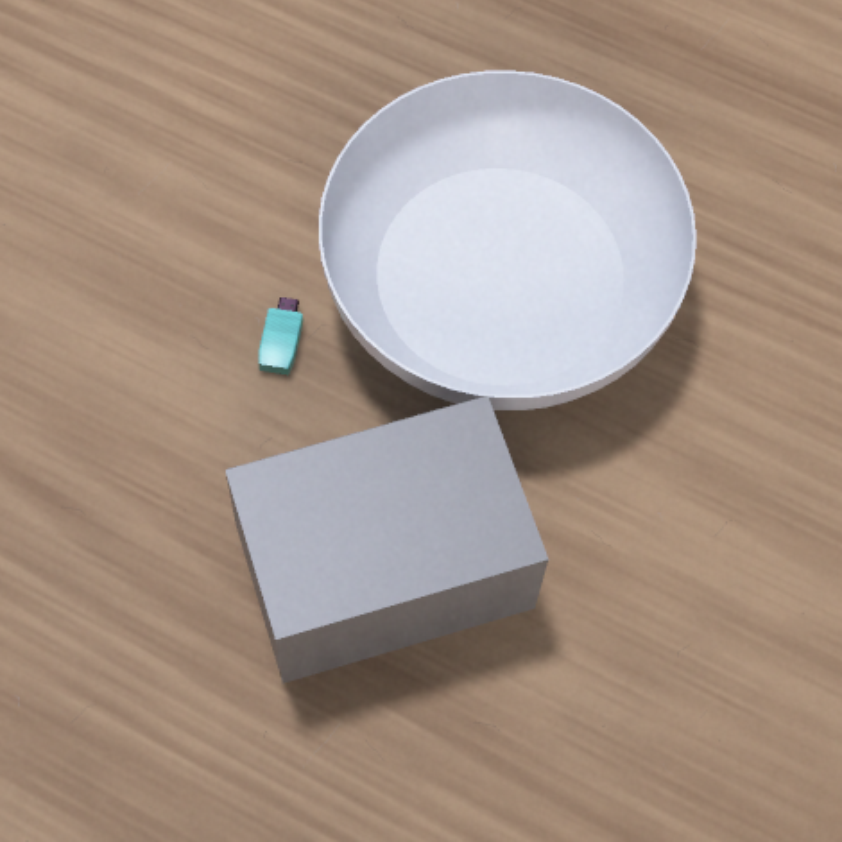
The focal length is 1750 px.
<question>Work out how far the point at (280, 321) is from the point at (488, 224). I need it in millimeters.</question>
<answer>96 mm</answer>
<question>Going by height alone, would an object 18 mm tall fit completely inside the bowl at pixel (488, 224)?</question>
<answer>Yes</answer>
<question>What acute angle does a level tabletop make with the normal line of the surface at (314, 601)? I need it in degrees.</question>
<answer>90°</answer>
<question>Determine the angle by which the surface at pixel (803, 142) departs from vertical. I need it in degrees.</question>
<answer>90°</answer>
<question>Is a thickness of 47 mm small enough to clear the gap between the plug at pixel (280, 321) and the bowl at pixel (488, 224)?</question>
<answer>No</answer>
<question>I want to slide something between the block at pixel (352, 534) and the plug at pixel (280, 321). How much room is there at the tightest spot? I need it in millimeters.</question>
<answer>55 mm</answer>
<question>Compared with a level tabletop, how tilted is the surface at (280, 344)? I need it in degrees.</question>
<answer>0°</answer>
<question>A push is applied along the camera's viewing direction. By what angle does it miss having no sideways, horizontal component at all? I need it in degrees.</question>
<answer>24°</answer>
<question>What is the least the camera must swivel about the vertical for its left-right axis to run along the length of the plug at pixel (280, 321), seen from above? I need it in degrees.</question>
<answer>80°</answer>
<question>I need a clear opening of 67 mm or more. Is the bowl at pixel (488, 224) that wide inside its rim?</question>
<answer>Yes</answer>
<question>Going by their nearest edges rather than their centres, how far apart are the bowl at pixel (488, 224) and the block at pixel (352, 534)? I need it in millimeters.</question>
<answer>4 mm</answer>
